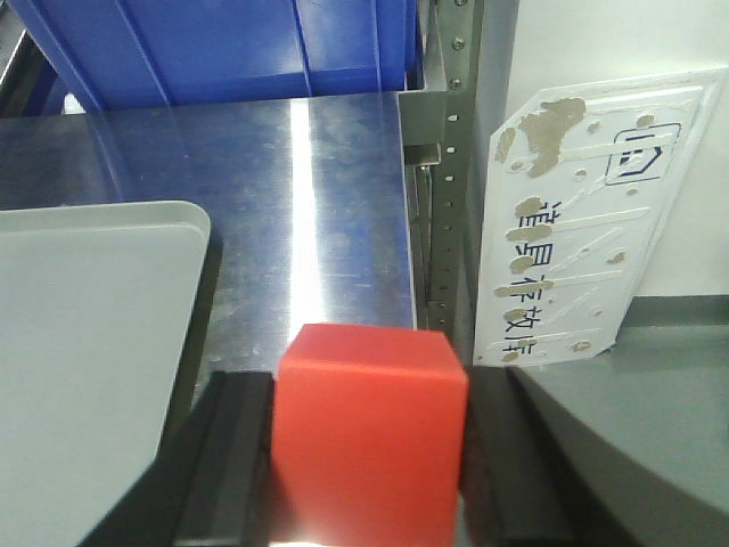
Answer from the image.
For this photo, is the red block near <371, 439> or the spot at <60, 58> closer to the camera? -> The red block near <371, 439>
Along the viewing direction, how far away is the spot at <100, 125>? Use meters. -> 0.506 m
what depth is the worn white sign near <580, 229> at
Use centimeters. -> 91.7 cm
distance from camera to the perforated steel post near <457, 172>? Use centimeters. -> 75.7 cm
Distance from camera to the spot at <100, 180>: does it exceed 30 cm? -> Yes
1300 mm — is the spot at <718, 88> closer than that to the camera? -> Yes
